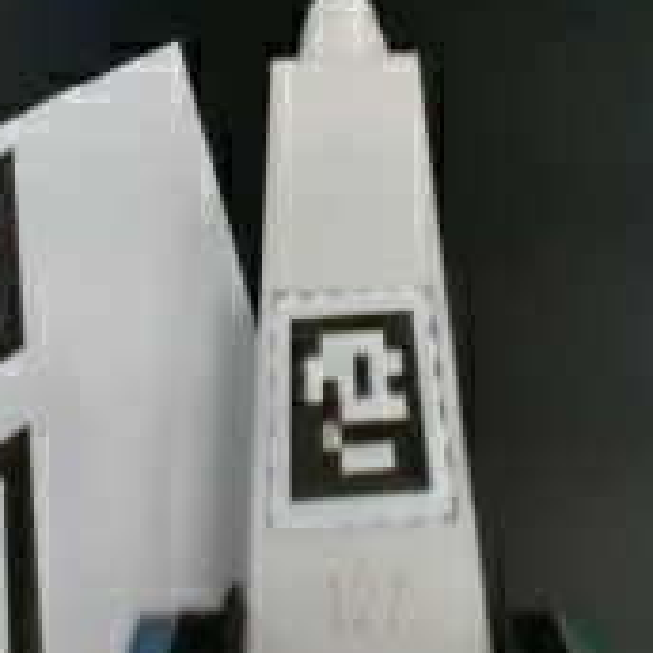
Point to any marker board, then give the depth in inches.
=> (70,282), 5.9 inches
Give the 3D distance separating pixel (484,17) and pixel (180,134). (in inches)
=> 3.7
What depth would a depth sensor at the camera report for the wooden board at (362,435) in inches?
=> not in frame
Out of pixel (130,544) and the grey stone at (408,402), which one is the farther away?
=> can't see any grey stone
